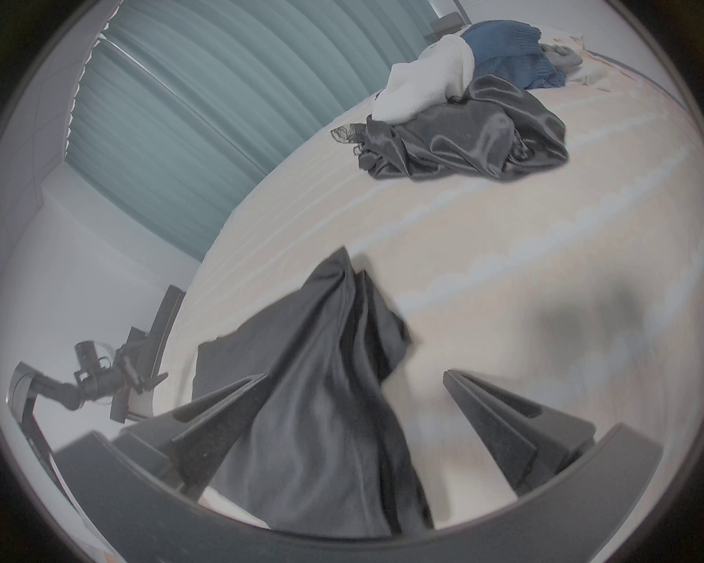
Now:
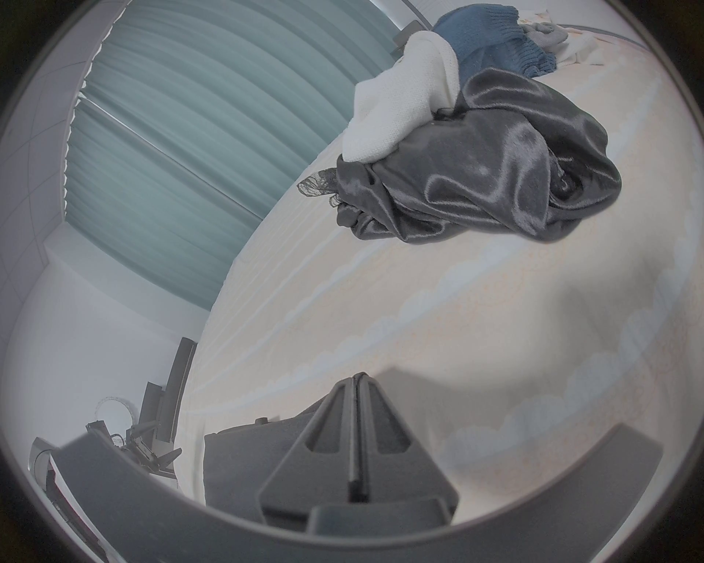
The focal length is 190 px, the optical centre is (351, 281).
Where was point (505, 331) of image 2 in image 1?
[470, 224]
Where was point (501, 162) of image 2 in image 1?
[480, 133]
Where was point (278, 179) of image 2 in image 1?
[288, 136]
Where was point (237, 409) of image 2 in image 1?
[239, 319]
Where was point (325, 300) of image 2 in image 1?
[341, 219]
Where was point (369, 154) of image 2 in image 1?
[393, 117]
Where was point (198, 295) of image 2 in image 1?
[191, 245]
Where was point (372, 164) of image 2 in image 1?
[394, 125]
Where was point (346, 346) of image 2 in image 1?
[358, 243]
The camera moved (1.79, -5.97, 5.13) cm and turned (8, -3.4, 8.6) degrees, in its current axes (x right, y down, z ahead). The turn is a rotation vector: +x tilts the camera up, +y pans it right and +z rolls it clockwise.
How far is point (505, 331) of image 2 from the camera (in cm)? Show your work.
Same point in image 1: (470, 224)
Lens distortion: too large to triangulate
Depth: about 7.0 cm
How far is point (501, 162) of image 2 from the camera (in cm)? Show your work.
Same point in image 1: (480, 133)
Lens distortion: too large to triangulate
Depth: about 6.9 cm
